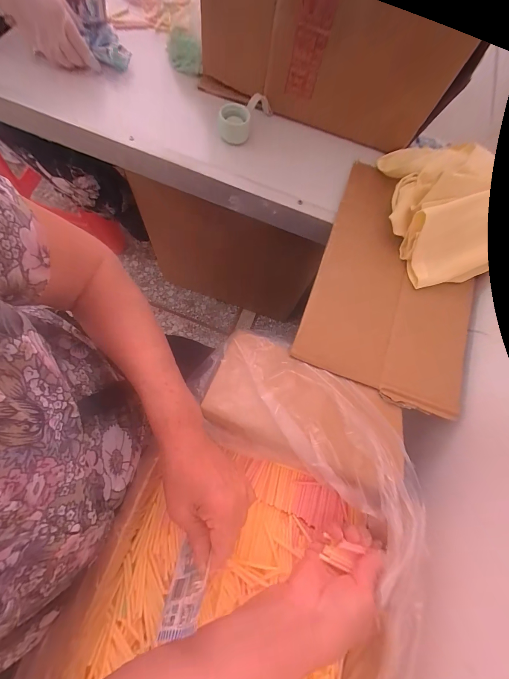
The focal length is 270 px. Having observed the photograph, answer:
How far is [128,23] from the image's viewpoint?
484 millimetres

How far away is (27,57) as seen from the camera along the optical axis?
0.440 metres

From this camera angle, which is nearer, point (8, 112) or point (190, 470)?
point (190, 470)

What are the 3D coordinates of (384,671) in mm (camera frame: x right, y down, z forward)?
(120, 305, 252)

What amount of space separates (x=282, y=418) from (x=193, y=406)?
10.1cm

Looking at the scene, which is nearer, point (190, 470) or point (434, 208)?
point (190, 470)

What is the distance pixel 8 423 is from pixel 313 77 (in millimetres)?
575

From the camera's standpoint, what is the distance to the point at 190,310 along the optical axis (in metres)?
1.037

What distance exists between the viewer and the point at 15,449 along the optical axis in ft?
0.603

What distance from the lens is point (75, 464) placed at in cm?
22.7

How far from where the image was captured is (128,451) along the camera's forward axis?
1.021 feet

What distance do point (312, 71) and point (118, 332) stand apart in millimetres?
476

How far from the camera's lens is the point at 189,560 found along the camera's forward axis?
26.9 centimetres

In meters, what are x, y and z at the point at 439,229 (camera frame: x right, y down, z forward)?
(0.250, -0.148, 0.370)

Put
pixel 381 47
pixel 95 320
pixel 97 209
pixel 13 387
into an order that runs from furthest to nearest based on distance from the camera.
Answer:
pixel 97 209
pixel 381 47
pixel 95 320
pixel 13 387

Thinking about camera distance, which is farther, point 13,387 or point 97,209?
point 97,209

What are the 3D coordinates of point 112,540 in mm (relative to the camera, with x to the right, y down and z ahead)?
(-139, 196, 268)

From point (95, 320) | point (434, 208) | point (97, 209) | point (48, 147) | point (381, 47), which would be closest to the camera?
point (95, 320)

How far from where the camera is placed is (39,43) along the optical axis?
1.423ft

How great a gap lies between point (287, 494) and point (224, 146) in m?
0.553

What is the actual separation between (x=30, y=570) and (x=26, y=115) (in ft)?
2.004

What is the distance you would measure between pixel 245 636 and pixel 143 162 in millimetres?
604

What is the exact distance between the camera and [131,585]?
300mm
